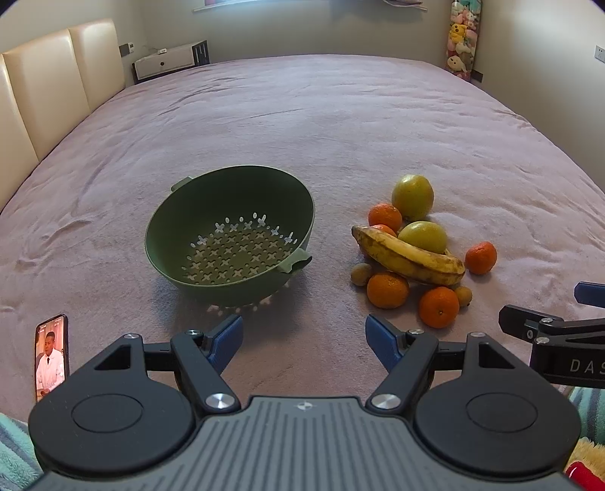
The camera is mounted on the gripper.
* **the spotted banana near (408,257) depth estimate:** 11 inches
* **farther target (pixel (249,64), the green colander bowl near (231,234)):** pixel (249,64)
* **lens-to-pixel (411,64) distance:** 47 inches
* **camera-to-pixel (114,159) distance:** 23 inches
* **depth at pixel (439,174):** 19 inches
